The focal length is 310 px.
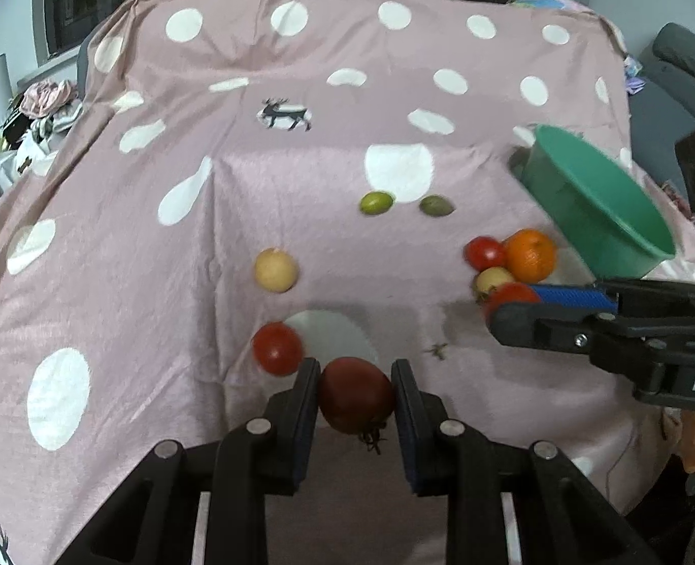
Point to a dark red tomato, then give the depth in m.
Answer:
[356, 394], 0.103 m

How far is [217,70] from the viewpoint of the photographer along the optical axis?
1.381 feet

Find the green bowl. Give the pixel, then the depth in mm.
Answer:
[596,202], 181 mm

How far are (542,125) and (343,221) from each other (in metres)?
0.261

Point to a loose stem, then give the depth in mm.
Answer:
(435, 350), 183 mm

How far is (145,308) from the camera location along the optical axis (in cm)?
17.3

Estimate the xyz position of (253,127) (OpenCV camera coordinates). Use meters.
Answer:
(-0.107, -0.175, 0.311)

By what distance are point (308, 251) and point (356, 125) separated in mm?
218

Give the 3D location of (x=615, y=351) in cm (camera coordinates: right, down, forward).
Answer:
(9.0, 2.3, 7.4)

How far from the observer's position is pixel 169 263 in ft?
0.582

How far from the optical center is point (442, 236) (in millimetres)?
246

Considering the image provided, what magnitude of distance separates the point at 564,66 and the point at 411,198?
2.012 feet

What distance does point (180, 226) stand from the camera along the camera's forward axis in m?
0.218

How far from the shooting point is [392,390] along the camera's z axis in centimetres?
10.8

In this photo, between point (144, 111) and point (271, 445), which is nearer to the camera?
point (271, 445)

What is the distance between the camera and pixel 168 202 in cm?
23.3

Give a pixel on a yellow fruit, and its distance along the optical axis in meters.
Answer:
(275, 269), 0.184 meters

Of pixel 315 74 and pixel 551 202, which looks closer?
pixel 551 202

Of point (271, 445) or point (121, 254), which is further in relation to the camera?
point (121, 254)

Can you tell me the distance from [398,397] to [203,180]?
209 millimetres

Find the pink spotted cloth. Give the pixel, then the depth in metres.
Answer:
(130, 273), 0.189 metres

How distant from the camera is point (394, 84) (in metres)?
0.450
